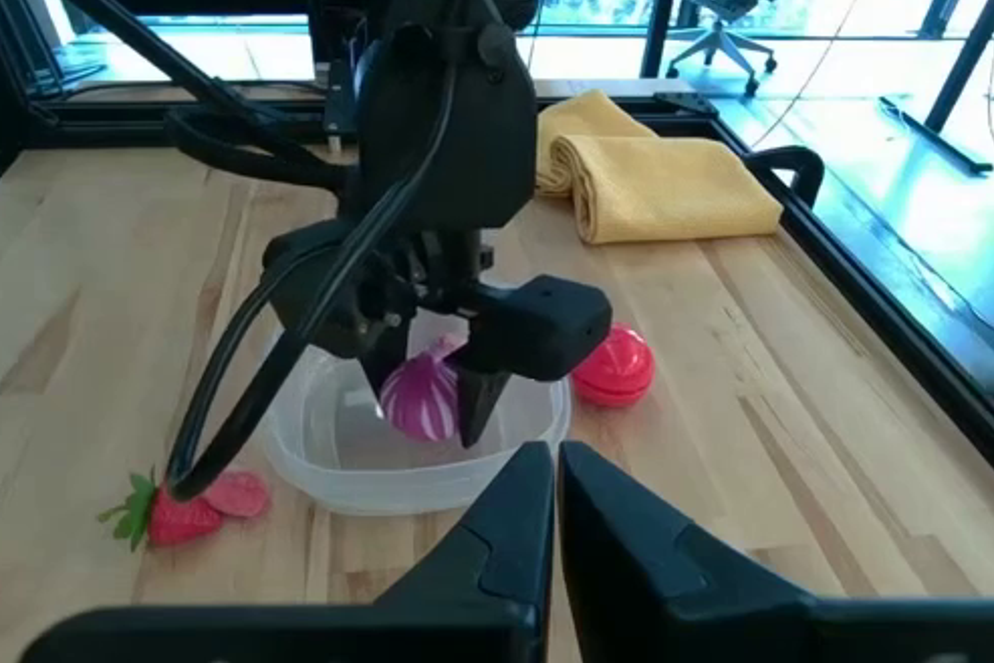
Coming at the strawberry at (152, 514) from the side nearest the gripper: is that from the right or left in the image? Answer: right
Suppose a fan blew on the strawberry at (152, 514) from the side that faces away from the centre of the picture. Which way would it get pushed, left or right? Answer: right
